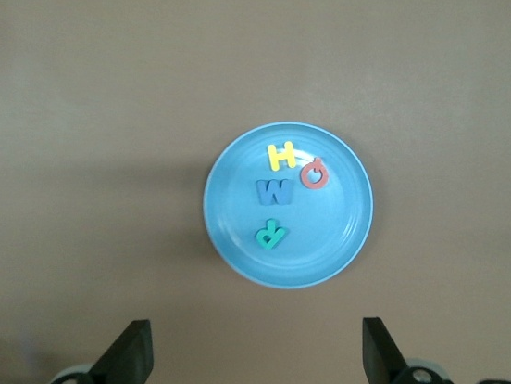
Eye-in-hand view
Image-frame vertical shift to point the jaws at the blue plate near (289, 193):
Up.
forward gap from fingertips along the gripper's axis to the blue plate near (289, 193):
28 centimetres.
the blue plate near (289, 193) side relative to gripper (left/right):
Right.
